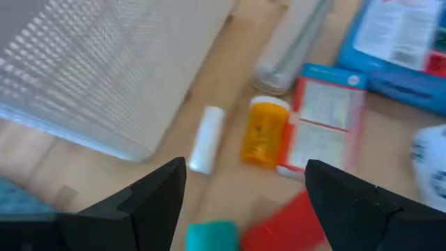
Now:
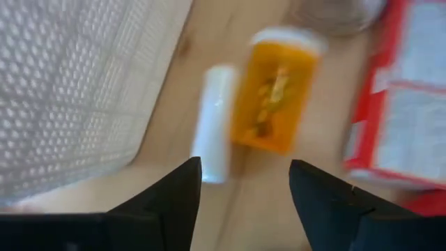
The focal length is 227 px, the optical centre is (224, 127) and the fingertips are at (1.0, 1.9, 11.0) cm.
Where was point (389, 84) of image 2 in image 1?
[298, 120]
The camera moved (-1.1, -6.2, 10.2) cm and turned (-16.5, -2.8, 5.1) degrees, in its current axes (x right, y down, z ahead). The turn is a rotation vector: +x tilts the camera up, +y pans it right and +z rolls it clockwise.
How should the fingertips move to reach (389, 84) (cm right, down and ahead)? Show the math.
Match in image 1: (298, 120)
Lens distortion: small
Corrected for the turn = (298, 120) rotated by (16.5, 2.8, -5.1) degrees = (311, 44)
Parallax in x = 311 - 389 = -78 px
Pixels from centre = 311 - 224 = 87 px
Depth = (focal length × move right - pixels from centre × move ahead) / parallax = (227 × (-1.1) - 87 × 10.2) / (-78) = (-249.7 - 887.4) / (-78) = -1137.1 / (-78) = 14.6 cm
Right of the camera ≈ 10.8 cm
Down from the camera ≈ -2.9 cm
Offset = (right, down, depth) - fingertips = (10.8, -2.9, 14.6) - (1.0, 1.9, 11.0) = (9.8, -4.8, 3.6) cm
Is that point where the fingertips would close? no
